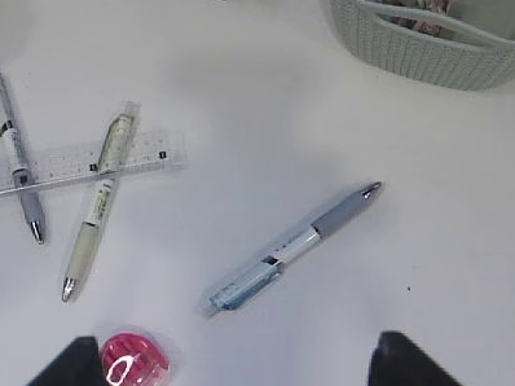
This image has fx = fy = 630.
Operator: Suppose the blue-grey pen at (265, 270) gets towed away from the pink sharpener at (136, 365). Which side of the blue-grey pen at (265, 270) is at the front, left or right?
a) left
b) right
Robot: b
Operator: To close the sideways distance to the pink sharpener at (136, 365), should the arm shift right or left as seen by the wrist camera?
a) left
b) right
Robot: a
